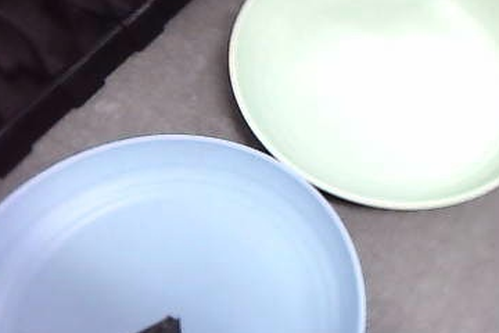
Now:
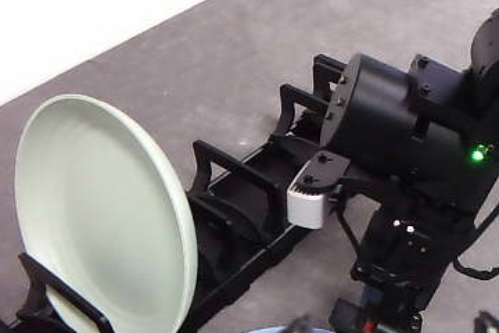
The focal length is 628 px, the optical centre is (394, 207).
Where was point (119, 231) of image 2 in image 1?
out of view
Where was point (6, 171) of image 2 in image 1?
out of view
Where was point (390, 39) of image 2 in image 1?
out of view
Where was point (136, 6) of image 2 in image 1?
out of view
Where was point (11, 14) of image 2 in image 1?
out of view
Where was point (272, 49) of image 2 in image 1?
out of view
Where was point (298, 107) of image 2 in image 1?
out of view
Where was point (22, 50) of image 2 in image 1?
out of view
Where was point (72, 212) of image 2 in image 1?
out of view
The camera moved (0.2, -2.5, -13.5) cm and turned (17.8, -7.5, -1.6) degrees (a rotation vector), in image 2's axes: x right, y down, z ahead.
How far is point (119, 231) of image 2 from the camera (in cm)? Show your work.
Match in image 1: out of view, so can't triangulate
Estimated depth ≈ 47.8 cm
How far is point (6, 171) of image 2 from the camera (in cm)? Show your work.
Match in image 1: out of view, so can't triangulate
Estimated depth ≈ 66.4 cm
